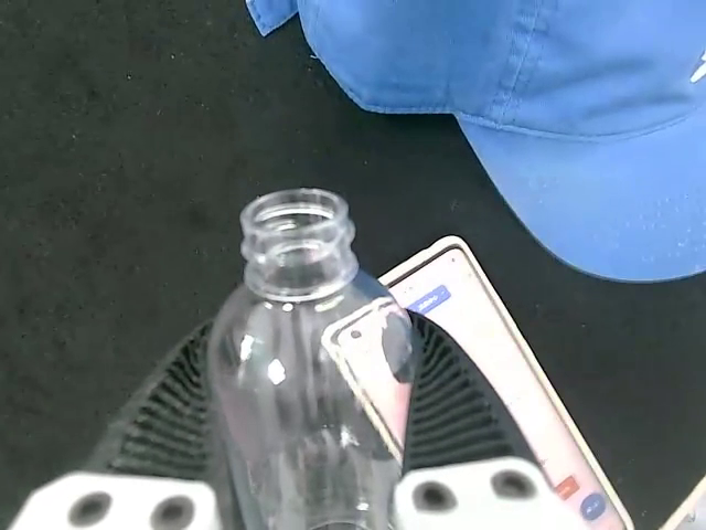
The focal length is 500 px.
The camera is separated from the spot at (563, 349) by 24.2 centimetres.
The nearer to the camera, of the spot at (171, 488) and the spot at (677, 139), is the spot at (171, 488).
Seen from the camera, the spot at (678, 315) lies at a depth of 25.7 centimetres.
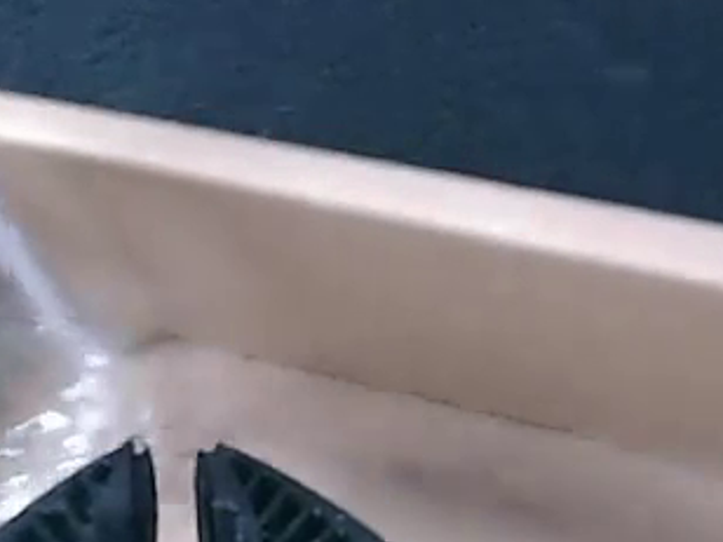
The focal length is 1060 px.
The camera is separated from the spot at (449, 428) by 15.1 centimetres.
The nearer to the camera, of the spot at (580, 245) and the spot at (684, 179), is the spot at (580, 245).
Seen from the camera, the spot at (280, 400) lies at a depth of 15.6 centimetres.
